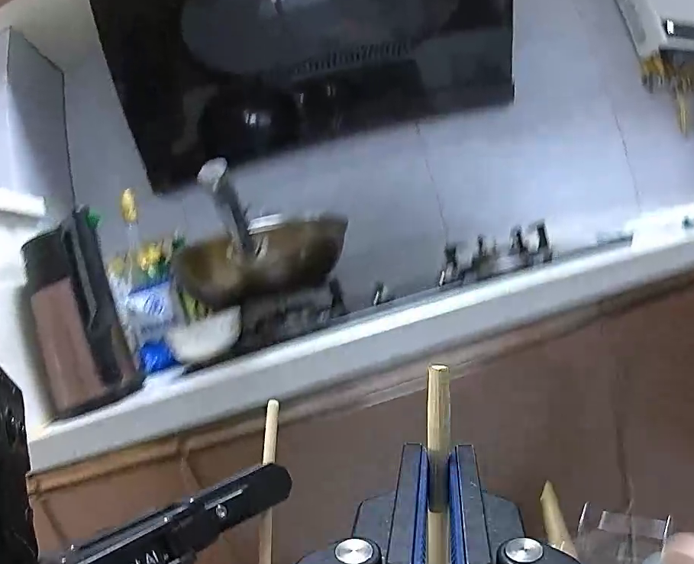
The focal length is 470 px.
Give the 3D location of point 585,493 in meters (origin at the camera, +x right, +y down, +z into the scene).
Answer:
(0.331, 0.298, 0.556)

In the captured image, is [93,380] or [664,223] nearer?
[93,380]

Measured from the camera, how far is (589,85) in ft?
3.732

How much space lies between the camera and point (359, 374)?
0.532m

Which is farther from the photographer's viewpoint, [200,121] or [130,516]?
[200,121]

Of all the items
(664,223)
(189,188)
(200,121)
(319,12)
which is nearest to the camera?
(664,223)

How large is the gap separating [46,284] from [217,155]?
54.7 centimetres

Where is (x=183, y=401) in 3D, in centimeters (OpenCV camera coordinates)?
(-19.6, 13.3, 51.8)

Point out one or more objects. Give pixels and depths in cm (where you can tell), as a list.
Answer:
- clear utensil holder (629, 539)
- black hood (311, 9): 78.8 cm
- wok (263, 265): 69.9 cm
- pale spoon (689, 557): 20.1 cm

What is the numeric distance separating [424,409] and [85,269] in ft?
1.546

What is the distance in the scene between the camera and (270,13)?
76.4 centimetres

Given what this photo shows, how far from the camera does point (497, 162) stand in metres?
1.122

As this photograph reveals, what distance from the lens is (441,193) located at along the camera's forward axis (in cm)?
111.7

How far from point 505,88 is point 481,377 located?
820 millimetres

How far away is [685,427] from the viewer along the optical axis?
1.855ft

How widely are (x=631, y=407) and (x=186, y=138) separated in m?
0.989

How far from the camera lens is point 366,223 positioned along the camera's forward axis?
1.113 m

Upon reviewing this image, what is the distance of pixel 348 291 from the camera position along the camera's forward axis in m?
1.115
